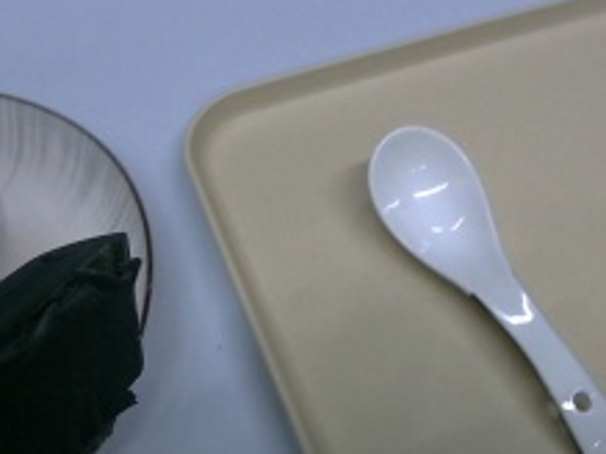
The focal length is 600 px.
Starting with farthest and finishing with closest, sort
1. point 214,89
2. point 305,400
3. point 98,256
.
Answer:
1. point 214,89
2. point 305,400
3. point 98,256

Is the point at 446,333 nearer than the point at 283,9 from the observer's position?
Yes

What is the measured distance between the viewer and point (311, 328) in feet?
0.699

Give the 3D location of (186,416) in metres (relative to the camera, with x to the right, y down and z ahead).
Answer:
(-0.037, 0.061, 0.199)

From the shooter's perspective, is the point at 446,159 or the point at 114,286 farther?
the point at 446,159

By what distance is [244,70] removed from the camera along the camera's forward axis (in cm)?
28.9

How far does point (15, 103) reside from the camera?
0.780ft

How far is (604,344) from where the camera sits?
0.672 ft

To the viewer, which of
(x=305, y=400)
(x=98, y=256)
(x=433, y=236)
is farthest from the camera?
(x=433, y=236)

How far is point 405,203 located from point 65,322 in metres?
0.167

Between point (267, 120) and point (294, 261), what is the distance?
0.239 feet

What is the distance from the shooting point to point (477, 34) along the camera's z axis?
0.288 metres

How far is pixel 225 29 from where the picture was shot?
306mm

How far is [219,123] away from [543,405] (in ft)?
0.562

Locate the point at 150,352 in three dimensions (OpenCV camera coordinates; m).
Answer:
(-0.051, 0.043, 0.212)

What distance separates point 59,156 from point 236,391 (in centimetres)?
10.8

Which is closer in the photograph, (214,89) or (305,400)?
(305,400)

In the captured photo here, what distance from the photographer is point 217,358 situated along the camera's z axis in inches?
8.28

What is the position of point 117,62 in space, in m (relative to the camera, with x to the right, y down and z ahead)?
(-0.085, -0.077, 0.294)

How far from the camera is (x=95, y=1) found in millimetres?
320

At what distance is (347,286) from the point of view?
0.222 metres

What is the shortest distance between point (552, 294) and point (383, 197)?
2.90 inches

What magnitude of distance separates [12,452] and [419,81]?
248 mm
